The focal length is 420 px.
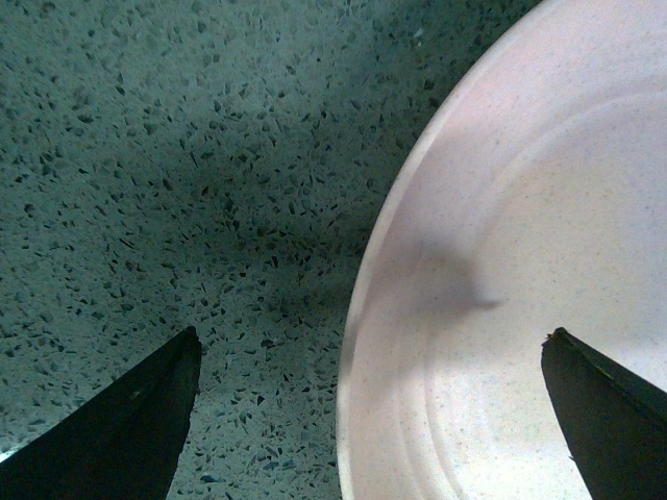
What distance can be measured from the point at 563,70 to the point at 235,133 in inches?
3.55

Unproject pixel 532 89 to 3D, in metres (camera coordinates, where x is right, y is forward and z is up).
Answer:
(0.053, 0.111, 0.045)

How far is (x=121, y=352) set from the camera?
0.110m

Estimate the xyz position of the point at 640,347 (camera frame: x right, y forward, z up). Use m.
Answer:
(0.097, 0.130, -0.029)

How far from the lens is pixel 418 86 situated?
11.6cm

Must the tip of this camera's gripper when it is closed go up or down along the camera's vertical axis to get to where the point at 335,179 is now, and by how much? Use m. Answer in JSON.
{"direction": "up", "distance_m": 0.042}

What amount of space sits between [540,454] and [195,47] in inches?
6.04

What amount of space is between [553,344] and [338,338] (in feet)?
0.181

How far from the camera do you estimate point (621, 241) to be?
0.127 meters

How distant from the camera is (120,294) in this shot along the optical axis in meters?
0.109

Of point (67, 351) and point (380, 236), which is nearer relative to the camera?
point (380, 236)

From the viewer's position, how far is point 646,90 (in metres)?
0.124

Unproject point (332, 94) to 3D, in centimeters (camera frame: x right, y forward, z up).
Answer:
(0.0, 11.3, 4.4)

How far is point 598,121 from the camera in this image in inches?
4.83

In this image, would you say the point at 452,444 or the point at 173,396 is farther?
the point at 452,444

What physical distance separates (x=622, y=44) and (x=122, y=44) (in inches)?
5.26

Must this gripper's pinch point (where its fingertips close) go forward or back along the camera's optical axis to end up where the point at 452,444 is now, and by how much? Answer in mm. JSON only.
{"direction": "forward", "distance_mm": 21}

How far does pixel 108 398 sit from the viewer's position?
7.3cm

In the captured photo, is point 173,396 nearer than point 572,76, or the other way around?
point 173,396

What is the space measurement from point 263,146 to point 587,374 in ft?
0.305

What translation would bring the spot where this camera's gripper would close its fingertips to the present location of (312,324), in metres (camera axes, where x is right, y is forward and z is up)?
(-0.015, 0.016, 0.002)

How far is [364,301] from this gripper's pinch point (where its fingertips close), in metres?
0.020

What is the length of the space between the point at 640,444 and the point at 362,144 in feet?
0.296

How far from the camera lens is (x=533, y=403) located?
4.93 inches

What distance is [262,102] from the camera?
0.110 meters
